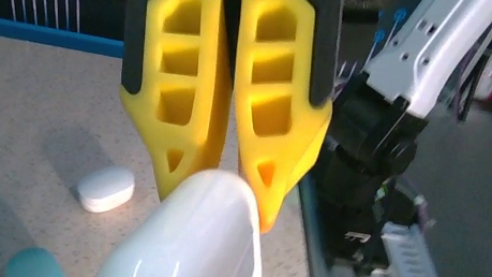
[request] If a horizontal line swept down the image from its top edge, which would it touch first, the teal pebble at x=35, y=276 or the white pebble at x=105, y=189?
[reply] the white pebble
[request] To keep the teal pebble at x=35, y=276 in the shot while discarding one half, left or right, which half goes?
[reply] right
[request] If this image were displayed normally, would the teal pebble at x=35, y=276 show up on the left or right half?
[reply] left
